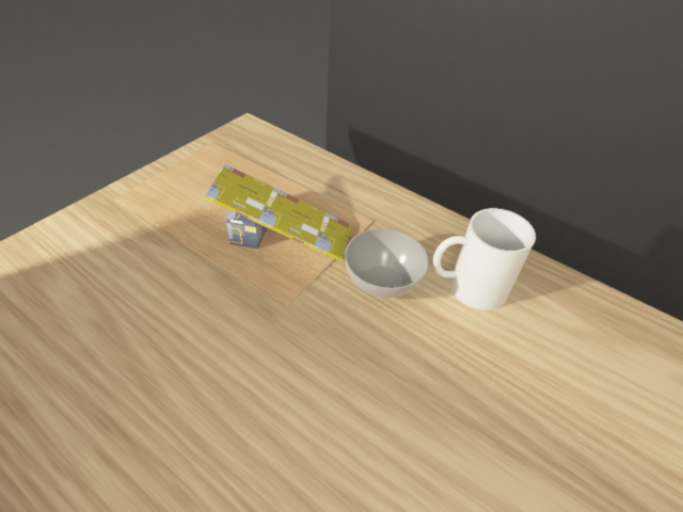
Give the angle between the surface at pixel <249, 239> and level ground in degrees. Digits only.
90

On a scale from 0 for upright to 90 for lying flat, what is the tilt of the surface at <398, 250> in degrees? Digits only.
30

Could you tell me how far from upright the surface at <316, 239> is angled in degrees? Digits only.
68

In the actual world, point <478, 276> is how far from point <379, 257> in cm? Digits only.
15

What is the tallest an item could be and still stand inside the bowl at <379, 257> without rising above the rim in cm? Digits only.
5

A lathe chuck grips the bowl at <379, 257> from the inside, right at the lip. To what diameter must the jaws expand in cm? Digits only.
11

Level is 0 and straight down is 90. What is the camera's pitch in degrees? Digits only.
46

